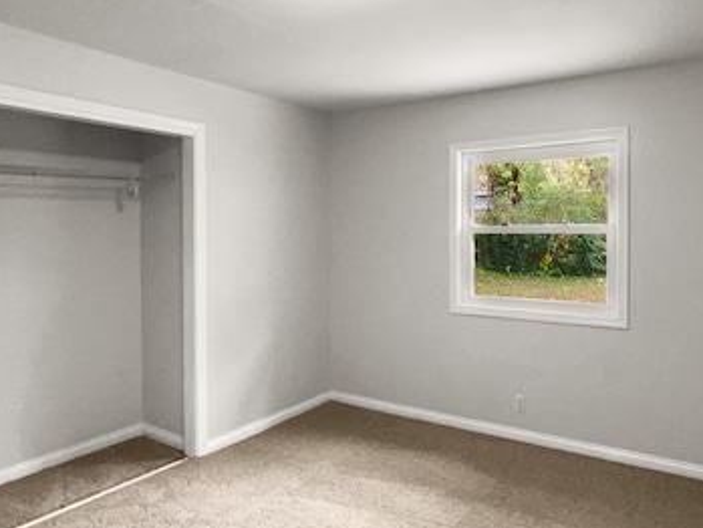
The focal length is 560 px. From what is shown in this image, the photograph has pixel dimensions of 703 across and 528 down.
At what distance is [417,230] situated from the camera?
4.22 m

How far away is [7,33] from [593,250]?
11.3 feet

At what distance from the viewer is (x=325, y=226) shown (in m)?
4.73

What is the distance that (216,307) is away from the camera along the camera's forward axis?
3.91 metres

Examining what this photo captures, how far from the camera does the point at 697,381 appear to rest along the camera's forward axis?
3.02 metres

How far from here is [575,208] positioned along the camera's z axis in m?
3.57

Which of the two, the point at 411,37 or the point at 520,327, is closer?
the point at 411,37

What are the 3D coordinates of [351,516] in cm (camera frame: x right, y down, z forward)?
(3, 128, 295)

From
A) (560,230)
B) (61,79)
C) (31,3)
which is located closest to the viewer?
(31,3)

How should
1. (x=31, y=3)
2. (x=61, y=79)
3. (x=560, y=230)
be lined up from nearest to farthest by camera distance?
(x=31, y=3), (x=61, y=79), (x=560, y=230)

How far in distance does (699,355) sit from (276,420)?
2949 mm

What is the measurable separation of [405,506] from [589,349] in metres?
1.49

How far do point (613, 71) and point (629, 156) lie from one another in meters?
0.53

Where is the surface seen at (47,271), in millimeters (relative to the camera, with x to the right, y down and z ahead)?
(-1868, 28, 3833)

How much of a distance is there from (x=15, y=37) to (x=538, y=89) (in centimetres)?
292

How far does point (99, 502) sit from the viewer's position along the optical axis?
329cm

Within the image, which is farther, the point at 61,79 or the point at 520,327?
the point at 520,327

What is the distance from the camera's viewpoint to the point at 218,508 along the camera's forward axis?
3.12 metres

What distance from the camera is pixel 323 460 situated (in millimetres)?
3657

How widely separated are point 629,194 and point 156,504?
321 centimetres

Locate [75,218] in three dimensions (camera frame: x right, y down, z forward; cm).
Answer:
(-176, -31, 394)

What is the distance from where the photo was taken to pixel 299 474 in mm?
3471

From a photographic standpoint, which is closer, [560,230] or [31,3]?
[31,3]
